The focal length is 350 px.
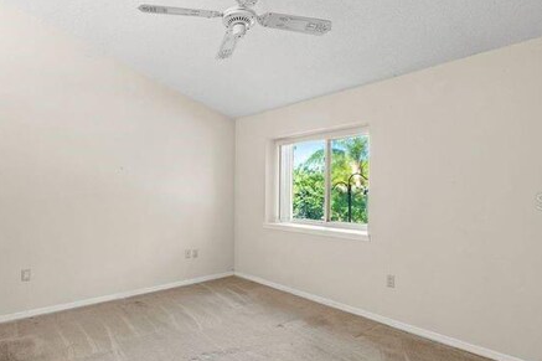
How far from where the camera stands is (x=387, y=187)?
348 centimetres

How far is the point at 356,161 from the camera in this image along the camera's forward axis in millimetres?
4017

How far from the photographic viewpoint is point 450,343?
297cm

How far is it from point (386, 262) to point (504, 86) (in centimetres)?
171

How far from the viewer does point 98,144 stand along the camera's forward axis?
3695mm

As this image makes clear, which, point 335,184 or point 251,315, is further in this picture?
point 335,184

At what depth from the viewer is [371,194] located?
11.8 ft

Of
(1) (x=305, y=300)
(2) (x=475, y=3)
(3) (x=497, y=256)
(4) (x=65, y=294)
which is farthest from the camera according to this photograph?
(1) (x=305, y=300)

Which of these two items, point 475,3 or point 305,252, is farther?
point 305,252

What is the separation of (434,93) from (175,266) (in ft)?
11.2

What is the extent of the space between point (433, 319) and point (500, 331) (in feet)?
1.55

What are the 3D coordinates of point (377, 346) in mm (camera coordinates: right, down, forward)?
(855, 1360, 2870)

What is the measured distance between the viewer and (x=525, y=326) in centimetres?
267

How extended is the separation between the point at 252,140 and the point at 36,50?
2.70 m

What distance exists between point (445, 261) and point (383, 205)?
72cm

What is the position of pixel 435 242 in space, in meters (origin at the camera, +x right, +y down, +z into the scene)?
(1.40, 0.54, 3.13)

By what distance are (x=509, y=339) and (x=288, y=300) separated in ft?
6.58

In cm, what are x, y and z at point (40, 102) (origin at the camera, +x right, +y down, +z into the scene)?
(-232, -78, 330)

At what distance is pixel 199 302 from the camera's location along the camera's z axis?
3.79 metres

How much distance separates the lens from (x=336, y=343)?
9.53ft

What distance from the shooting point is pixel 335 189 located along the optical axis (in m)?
4.21

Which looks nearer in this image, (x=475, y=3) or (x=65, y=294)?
(x=475, y=3)

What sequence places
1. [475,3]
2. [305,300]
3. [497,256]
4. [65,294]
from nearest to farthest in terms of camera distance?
[475,3], [497,256], [65,294], [305,300]
